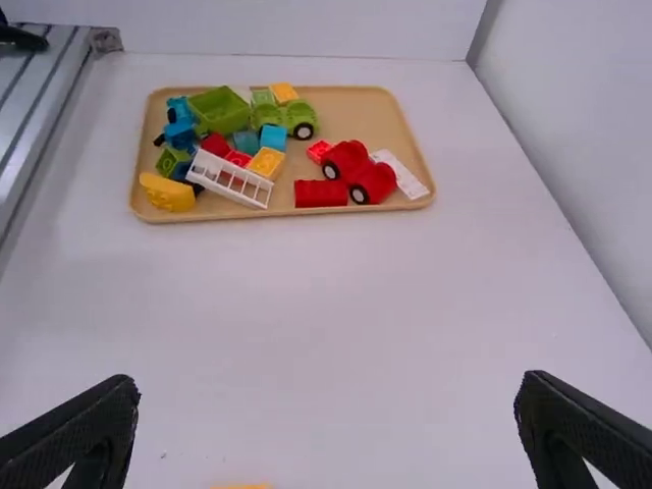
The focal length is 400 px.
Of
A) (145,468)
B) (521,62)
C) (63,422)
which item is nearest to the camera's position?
(63,422)

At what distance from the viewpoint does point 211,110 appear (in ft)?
1.795

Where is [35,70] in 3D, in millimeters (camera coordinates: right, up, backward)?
(-402, 246, -545)

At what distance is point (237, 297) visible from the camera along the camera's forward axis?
0.411 meters

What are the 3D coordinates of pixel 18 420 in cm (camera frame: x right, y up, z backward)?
(-25.1, -13.9, -32.3)

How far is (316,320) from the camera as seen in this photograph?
15.92 inches

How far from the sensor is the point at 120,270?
41.6 centimetres

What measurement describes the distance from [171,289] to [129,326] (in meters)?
0.052

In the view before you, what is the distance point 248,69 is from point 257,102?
0.486 feet

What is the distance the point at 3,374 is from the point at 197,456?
0.186 metres

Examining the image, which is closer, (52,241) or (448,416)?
(448,416)

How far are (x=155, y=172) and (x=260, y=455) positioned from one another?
0.357m

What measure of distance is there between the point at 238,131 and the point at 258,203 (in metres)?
0.127

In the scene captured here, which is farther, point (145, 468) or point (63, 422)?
point (145, 468)

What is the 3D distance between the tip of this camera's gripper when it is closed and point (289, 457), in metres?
0.271

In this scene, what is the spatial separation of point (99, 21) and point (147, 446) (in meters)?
0.646

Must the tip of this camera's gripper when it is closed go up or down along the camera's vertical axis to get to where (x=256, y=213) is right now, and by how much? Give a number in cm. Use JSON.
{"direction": "up", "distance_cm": 7.7}

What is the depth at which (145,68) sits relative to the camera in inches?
25.46

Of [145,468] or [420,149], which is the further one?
[420,149]

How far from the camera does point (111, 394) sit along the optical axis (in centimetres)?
8.4

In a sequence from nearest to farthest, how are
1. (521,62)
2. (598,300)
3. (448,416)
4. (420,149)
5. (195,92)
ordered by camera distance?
(448,416), (598,300), (420,149), (195,92), (521,62)

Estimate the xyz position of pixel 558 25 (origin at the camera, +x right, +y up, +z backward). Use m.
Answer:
(0.334, 0.322, -0.570)

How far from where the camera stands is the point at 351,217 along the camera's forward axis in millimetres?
493

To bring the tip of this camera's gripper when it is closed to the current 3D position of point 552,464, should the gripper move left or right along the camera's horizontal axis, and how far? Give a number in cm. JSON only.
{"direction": "right", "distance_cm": 4.6}

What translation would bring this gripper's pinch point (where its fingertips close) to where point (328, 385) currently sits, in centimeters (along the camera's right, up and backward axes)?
(0.0, -9.0, -27.1)

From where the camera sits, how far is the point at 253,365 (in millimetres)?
370

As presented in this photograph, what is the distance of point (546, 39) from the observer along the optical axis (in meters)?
0.595
